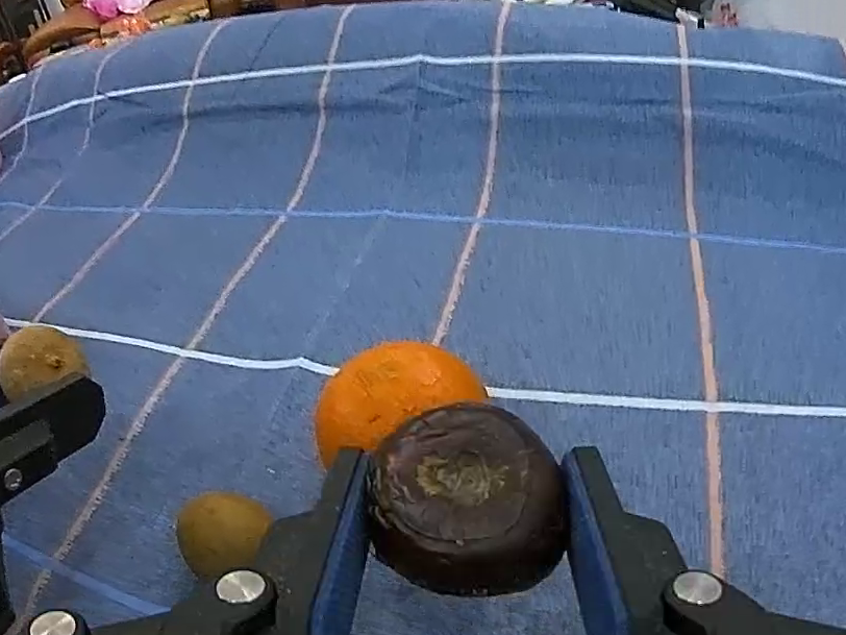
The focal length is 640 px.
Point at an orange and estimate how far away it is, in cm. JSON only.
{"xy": [388, 383], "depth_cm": 15.3}
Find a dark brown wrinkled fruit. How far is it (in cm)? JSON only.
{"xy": [468, 515], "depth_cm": 10.4}
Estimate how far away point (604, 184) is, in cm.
27.3
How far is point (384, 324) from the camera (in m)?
0.22
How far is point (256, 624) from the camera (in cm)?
7.0
